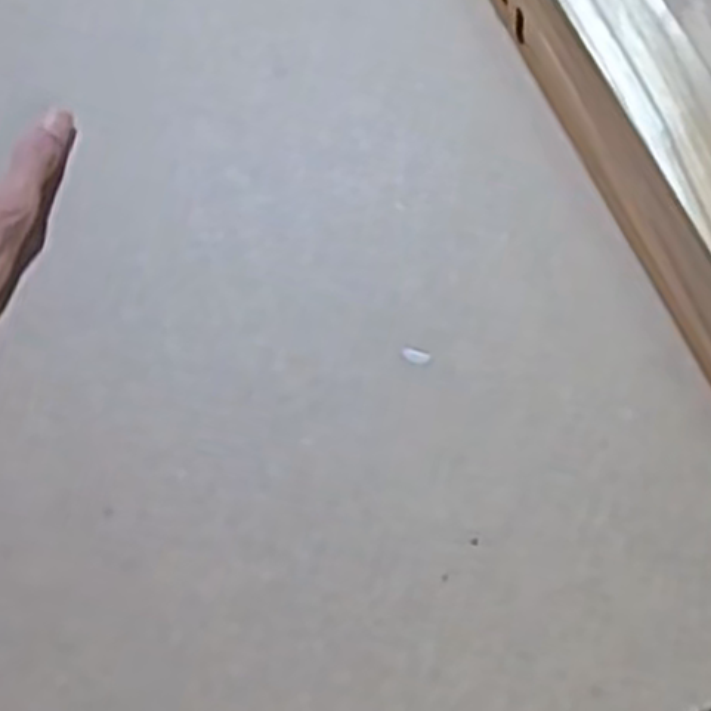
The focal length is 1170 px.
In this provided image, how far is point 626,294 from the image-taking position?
0.558m

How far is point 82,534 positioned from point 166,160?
0.192 metres

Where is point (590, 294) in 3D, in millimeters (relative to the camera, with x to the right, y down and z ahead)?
(115, -29, 563)

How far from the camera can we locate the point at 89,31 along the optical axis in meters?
0.656

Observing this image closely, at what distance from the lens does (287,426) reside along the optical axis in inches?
21.93

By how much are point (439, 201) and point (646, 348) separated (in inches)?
5.13

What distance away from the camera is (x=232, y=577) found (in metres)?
0.537

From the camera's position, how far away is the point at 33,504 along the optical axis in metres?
0.556

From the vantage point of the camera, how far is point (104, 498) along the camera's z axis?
0.553 metres

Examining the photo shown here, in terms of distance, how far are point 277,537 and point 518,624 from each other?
11.3 centimetres

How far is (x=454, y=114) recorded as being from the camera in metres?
0.608

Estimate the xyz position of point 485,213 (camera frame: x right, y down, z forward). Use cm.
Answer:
(6.6, -7.2, 58.7)

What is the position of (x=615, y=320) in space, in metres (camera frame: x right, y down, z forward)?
(0.126, -0.017, 0.557)

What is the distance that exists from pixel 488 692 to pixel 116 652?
0.520 feet

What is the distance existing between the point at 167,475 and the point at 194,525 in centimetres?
2.7

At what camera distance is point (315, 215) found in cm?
59.9

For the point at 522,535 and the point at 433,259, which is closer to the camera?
the point at 522,535

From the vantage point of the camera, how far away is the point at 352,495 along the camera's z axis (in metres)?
0.544

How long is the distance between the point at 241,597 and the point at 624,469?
7.02 inches
